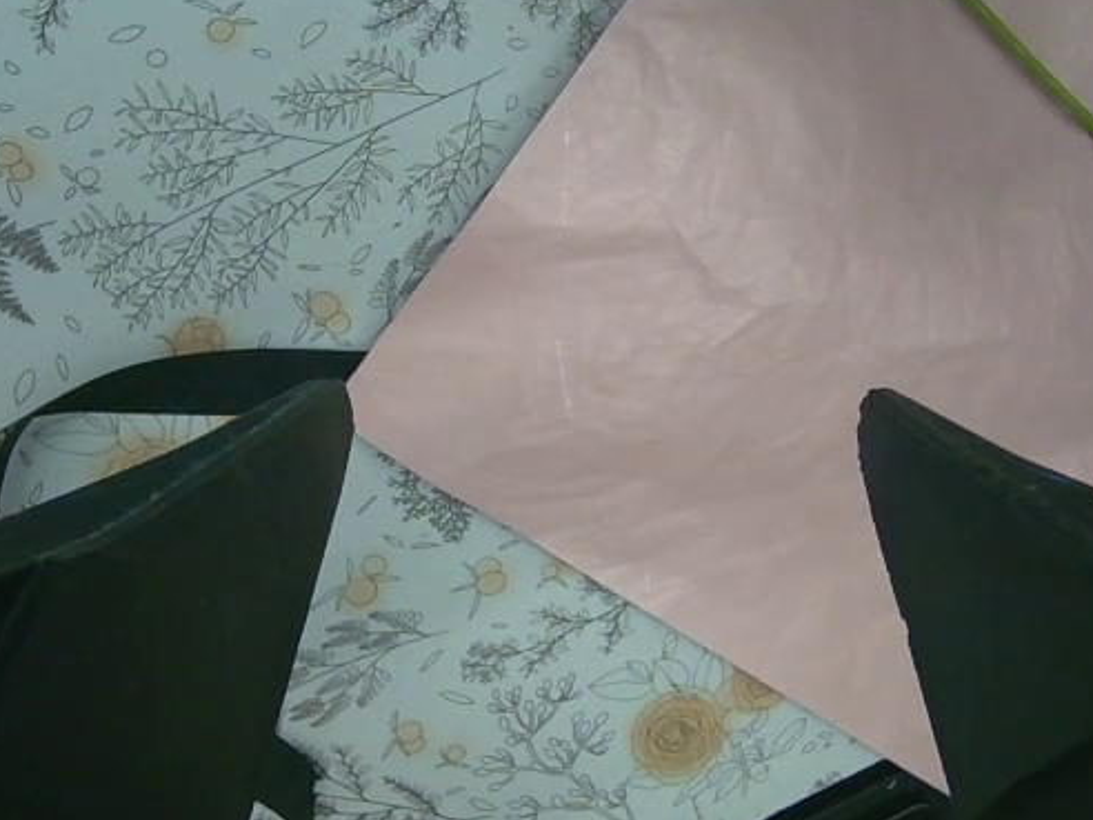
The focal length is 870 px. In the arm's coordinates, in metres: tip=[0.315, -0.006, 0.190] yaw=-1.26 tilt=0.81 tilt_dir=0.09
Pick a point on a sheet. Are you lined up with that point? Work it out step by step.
Sheet: pixel (796, 196)
Where the gripper would land if it went straight down: (506, 313)
Gap right in the picture ≈ 0.112 m
Gap up in the picture ≈ 0.041 m
Picture right, in the arm's axes = (cos(yaw), sin(yaw)) = (cos(-1.26), sin(-1.26)) = (0.306, -0.952)
Picture up, in the arm's axes = (-sin(yaw), cos(yaw)) = (0.952, 0.306)
Move = gap right · picture right + gap up · picture up = 0.112 · (0.306, -0.952) + 0.041 · (0.952, 0.306) = (0.073, -0.094) m
Goal = tip + move = (0.315, -0.006) + (0.073, -0.094) = (0.388, -0.100) m
Length of the move = √(0.073² + (-0.094)²) = 0.119 m
Lined up (within 0.02 m)? 0.119 ≥ 0.02, so no
